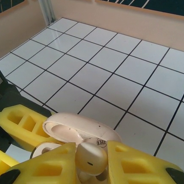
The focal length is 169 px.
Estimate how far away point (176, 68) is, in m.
0.50
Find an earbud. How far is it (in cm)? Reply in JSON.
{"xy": [90, 155], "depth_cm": 8.6}
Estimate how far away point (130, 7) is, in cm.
55.9
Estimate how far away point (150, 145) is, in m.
0.36
